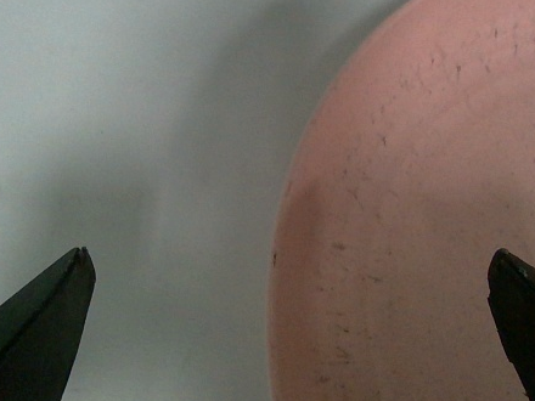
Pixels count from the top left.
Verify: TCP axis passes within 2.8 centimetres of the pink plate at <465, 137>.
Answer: No
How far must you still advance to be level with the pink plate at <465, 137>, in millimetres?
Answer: Roughly 56 millimetres.
